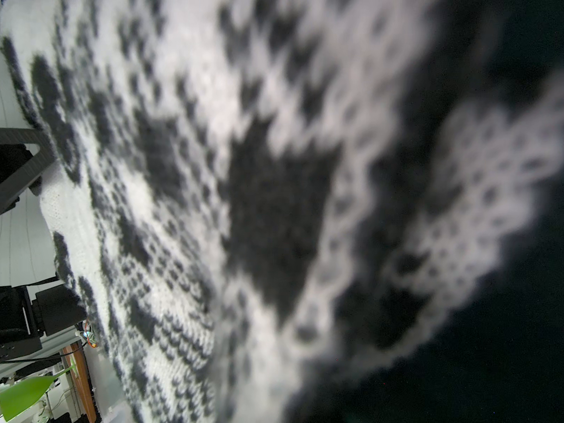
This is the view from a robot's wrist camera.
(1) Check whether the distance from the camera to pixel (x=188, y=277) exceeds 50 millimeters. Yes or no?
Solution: Yes.
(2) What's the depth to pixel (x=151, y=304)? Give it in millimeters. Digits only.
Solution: 108
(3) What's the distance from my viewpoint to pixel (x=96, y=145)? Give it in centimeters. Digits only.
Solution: 9.2
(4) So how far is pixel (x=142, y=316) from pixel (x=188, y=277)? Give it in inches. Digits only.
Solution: 2.0
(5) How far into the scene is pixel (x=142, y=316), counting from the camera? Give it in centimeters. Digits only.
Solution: 11.7
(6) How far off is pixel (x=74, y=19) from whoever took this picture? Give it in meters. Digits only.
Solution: 0.075
